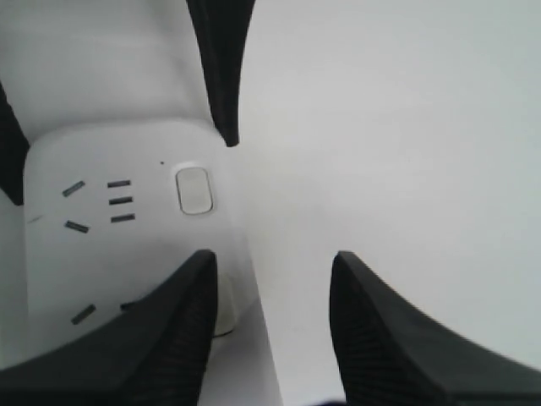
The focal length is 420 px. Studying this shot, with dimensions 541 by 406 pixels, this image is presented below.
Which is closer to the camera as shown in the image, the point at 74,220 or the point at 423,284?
the point at 74,220

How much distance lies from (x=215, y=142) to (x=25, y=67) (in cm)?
9.8

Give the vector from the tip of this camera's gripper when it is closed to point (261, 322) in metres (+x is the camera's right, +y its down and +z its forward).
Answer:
(-0.004, 0.013, 0.022)

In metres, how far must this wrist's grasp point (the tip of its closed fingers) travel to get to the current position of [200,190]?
0.054

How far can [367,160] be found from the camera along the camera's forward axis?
0.208 meters

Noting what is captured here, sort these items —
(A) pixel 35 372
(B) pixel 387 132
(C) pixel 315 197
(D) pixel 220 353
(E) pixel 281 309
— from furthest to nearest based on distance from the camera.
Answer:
(B) pixel 387 132
(C) pixel 315 197
(E) pixel 281 309
(D) pixel 220 353
(A) pixel 35 372

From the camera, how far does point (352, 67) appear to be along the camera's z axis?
229 millimetres

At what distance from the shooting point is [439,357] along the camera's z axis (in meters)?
0.065

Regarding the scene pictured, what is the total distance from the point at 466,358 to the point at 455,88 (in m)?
0.206

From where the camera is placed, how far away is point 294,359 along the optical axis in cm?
16.5

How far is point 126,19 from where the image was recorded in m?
0.210

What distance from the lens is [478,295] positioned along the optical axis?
0.192m

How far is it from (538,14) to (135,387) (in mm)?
332

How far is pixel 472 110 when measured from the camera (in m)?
0.236

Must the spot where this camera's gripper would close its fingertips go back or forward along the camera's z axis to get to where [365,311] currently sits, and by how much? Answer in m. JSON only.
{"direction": "back", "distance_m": 0.034}

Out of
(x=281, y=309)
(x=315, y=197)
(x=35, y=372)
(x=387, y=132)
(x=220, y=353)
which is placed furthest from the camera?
(x=387, y=132)

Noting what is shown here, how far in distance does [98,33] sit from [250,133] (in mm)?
88

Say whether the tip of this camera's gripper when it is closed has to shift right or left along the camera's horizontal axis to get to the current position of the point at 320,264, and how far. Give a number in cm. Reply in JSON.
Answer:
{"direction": "right", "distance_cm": 2.1}

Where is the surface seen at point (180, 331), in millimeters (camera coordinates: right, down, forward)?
(-17, 27, 78)

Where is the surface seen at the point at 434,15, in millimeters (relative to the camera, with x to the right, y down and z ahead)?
(101, -105, 258)

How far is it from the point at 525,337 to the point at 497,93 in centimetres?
13.5

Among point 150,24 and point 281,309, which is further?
point 150,24

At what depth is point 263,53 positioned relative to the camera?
22.0 centimetres

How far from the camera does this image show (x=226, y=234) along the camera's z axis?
0.151 meters

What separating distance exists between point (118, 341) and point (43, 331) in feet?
0.244

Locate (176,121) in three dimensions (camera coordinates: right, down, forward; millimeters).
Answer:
(-37, -25, 165)

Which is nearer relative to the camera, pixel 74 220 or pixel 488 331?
pixel 74 220
